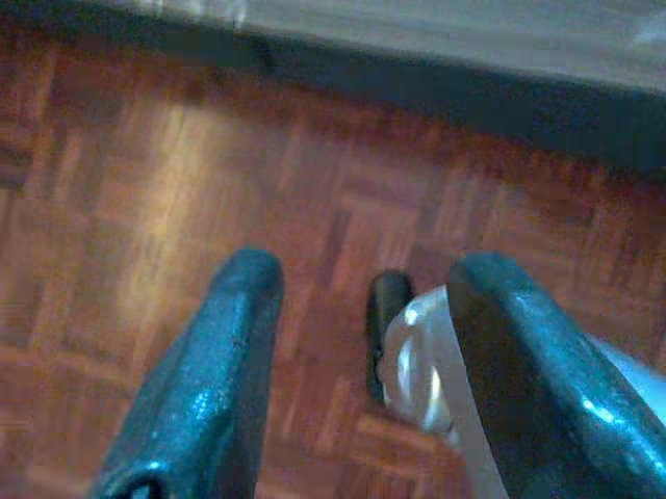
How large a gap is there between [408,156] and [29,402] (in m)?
0.737

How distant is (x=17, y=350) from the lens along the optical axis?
665 millimetres

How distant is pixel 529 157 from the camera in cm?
63.4

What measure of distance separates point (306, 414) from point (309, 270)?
0.228 m

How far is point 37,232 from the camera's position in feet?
2.158

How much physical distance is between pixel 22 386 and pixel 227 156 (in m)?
0.506

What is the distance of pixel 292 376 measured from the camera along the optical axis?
2.149ft

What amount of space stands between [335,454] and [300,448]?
2.26 inches

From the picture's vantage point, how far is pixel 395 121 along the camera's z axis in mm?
639

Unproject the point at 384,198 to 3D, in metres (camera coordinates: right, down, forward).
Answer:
(0.067, -0.080, 0.646)

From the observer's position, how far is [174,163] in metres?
0.651

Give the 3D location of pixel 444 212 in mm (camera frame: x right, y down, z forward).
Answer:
(160, -57, 645)

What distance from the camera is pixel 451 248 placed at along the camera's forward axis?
0.648 metres

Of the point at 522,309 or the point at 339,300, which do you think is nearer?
the point at 522,309

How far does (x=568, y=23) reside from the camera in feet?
1.049

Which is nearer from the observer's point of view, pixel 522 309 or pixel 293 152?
pixel 522 309

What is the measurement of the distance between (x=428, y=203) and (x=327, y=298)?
21.6cm

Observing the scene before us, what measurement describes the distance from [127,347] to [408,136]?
1.836 ft

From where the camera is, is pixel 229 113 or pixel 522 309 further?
pixel 229 113

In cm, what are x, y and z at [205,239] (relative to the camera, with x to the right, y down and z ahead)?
(-21.3, -1.5, 65.0)

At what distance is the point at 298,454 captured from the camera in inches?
26.05
